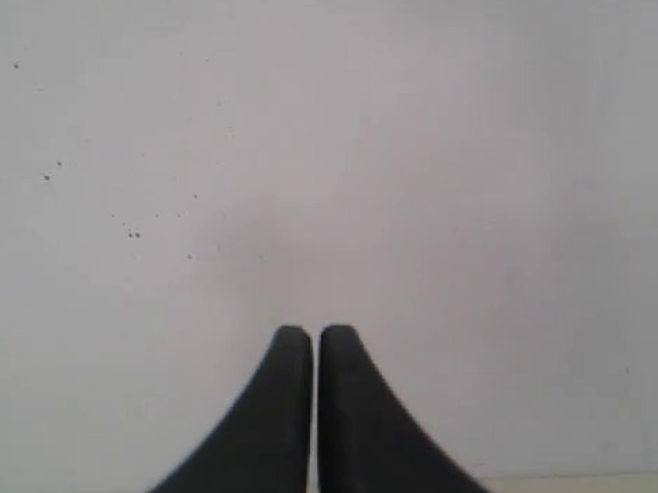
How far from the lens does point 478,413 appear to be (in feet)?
2.259

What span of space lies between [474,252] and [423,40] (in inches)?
7.66

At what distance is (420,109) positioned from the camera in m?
0.596

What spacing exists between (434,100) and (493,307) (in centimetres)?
19.8

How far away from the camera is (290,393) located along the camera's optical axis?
9.3cm

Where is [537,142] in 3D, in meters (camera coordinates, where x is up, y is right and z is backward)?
(0.088, 0.177, -0.587)

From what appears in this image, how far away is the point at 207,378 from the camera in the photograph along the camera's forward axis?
2.387ft

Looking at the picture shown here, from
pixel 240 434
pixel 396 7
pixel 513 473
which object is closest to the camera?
pixel 240 434

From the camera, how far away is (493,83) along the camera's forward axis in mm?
578

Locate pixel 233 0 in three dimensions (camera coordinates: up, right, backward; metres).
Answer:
(0.216, -0.084, -0.596)

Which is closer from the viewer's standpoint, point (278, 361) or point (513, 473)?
point (278, 361)

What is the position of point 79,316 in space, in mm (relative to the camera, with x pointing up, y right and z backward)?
(-72, -260, -733)

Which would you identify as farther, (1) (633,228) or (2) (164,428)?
(2) (164,428)

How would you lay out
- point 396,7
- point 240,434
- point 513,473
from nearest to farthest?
point 240,434 → point 396,7 → point 513,473

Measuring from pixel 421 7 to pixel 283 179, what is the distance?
196mm

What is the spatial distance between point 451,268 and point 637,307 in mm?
162

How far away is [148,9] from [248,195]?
0.191 m

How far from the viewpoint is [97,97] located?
0.652 metres

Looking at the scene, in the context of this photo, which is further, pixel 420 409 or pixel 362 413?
pixel 420 409

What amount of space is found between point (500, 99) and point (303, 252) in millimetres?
229

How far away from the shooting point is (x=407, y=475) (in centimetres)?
7.5

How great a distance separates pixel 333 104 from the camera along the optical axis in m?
0.609

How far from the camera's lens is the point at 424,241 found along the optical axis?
0.636 meters
